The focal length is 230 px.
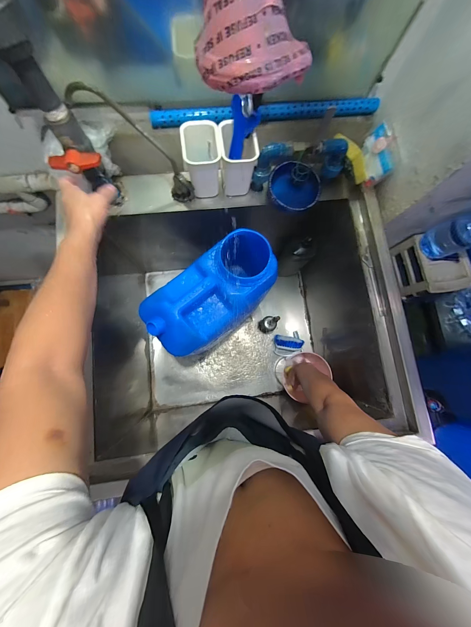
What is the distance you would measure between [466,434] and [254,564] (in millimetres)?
714

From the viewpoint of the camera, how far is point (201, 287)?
46.7 centimetres

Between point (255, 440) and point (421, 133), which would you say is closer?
point (255, 440)

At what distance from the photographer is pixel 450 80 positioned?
0.369 meters

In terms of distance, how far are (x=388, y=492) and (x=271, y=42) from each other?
34.4cm

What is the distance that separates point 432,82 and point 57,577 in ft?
2.475

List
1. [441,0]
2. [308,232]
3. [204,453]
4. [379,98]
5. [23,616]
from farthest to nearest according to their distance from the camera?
[308,232]
[379,98]
[441,0]
[204,453]
[23,616]

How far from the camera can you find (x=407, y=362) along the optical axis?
475mm

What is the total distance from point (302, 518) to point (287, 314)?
0.759 meters

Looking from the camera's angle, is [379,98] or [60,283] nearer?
[60,283]

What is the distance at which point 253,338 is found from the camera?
34.51 inches

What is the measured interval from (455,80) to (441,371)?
2.301 feet

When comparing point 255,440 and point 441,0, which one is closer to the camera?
point 255,440

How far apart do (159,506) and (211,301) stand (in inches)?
14.58

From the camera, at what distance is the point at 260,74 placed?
13.1 centimetres

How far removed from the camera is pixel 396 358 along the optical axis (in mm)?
494

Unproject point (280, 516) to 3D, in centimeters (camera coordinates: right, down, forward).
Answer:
(4.1, 18.5, 20.9)

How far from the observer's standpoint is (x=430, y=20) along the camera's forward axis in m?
0.380

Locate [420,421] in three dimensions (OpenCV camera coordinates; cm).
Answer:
(36.9, 21.6, 45.9)

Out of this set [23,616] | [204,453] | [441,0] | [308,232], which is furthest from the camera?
[308,232]

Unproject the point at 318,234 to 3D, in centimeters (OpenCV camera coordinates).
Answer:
(25.7, -24.6, 71.7)

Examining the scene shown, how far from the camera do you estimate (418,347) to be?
74.1 centimetres

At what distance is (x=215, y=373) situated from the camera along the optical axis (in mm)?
843
